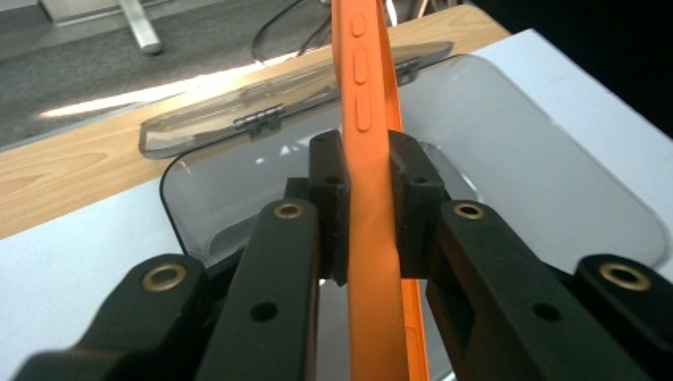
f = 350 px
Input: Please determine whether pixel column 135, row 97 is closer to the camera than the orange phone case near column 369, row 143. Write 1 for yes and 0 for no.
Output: 0
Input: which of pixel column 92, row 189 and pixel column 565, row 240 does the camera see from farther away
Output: pixel column 92, row 189
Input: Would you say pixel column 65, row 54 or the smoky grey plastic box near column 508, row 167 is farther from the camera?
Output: pixel column 65, row 54
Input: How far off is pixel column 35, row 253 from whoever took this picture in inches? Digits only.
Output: 9.3
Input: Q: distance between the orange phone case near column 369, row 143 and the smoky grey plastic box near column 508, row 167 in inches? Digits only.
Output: 8.0
